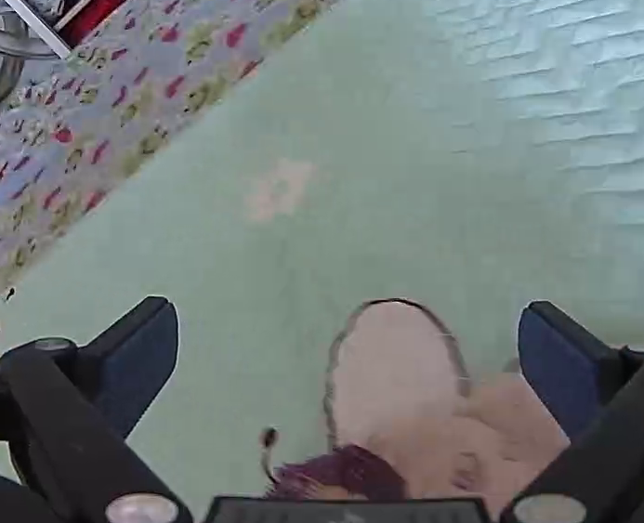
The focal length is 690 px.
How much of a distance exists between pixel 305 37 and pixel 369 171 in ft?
0.627

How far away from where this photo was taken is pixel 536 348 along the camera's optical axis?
0.122 m

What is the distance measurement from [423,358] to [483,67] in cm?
15.3

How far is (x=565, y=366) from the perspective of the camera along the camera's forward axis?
0.109m

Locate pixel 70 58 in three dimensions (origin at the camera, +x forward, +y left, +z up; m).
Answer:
(1.073, 0.427, 0.329)

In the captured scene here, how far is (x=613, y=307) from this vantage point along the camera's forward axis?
0.645ft

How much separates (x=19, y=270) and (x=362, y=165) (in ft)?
1.349

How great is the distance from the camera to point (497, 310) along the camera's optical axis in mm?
227

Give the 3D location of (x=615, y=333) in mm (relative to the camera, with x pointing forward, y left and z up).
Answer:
(192, -86, -23)

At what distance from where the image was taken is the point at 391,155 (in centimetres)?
32.1

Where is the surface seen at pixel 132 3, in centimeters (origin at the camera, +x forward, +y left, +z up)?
(103.3, 31.1, 40.7)

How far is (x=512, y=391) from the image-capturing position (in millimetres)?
194

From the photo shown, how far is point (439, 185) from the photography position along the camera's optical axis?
0.938 ft

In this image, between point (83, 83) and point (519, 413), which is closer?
point (519, 413)

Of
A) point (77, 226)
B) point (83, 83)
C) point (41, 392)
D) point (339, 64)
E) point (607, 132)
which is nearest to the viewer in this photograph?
point (41, 392)

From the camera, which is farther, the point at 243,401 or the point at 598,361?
the point at 243,401

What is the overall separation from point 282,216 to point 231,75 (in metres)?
0.243

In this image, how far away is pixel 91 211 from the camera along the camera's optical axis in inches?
21.35

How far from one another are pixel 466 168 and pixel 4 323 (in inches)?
16.25

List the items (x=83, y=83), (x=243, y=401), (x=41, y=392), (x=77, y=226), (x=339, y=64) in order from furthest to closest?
(x=83, y=83) > (x=77, y=226) > (x=339, y=64) > (x=243, y=401) > (x=41, y=392)

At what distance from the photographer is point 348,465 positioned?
8.68 inches

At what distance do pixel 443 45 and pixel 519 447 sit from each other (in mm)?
236

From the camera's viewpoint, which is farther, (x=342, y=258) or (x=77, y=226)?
(x=77, y=226)
